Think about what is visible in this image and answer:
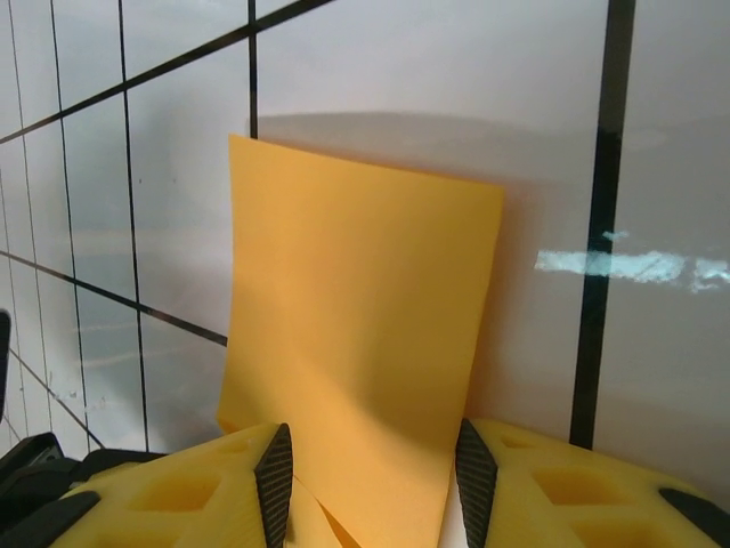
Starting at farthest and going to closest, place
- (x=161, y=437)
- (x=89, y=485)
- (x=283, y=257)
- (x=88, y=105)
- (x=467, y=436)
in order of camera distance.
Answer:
1. (x=88, y=105)
2. (x=161, y=437)
3. (x=283, y=257)
4. (x=467, y=436)
5. (x=89, y=485)

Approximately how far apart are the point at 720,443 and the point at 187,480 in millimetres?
81

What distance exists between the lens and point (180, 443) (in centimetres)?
19.7

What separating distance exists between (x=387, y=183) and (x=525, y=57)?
3.5 centimetres

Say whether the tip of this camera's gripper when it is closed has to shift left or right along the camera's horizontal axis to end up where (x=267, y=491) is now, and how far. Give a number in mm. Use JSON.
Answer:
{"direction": "left", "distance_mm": 19}

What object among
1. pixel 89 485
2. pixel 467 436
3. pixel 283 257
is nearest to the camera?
pixel 89 485

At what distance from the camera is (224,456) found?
0.245 feet

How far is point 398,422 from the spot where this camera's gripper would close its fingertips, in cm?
1.1

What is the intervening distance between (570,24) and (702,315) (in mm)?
51

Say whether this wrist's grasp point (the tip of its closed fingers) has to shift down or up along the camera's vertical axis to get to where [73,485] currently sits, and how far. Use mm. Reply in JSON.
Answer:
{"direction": "down", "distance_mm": 31}

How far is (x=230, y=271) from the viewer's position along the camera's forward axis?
6.05 inches

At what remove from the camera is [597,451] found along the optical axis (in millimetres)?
78

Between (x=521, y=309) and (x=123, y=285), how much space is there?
205 mm

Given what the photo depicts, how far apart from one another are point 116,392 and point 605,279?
256 mm

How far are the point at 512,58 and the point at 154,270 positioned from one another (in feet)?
0.557

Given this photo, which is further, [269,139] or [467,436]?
[269,139]

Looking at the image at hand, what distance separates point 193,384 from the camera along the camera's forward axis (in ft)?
0.598

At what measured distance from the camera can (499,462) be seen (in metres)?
0.071

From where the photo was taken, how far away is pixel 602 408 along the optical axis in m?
0.077

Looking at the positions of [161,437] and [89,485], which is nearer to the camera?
[89,485]

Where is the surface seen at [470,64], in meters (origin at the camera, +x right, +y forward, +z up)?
(0.021, 0.087, 0.042)

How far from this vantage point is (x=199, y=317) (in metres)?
0.173

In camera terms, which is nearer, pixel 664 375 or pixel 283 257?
pixel 664 375

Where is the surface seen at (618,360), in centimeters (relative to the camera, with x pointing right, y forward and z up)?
(4.2, 7.5, -1.4)

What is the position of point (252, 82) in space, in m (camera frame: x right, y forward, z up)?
(-0.034, 0.135, 0.059)

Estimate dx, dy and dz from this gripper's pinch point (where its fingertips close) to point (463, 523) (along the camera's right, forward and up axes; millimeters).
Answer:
(20, 6, -20)

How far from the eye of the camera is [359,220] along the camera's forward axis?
104 mm
